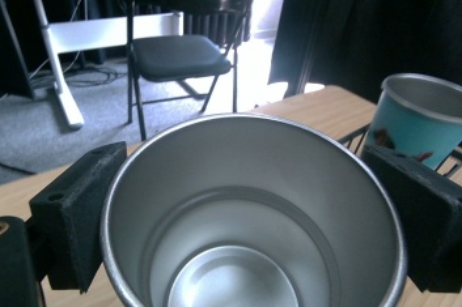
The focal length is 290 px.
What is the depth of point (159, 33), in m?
1.76
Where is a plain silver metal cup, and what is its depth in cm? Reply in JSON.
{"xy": [253, 216], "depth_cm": 11.1}
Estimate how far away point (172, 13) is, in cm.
178.2
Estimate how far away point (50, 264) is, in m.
0.07
